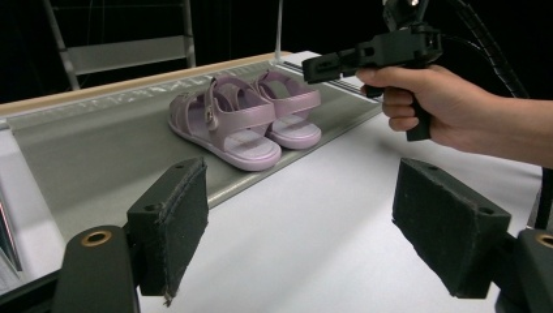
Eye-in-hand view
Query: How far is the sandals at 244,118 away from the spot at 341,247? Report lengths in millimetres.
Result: 136mm
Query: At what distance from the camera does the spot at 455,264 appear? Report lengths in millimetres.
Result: 73mm
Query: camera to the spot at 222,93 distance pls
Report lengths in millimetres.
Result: 304mm
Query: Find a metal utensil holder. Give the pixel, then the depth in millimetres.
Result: I'd need a view that shows the metal utensil holder, and this one doesn't.
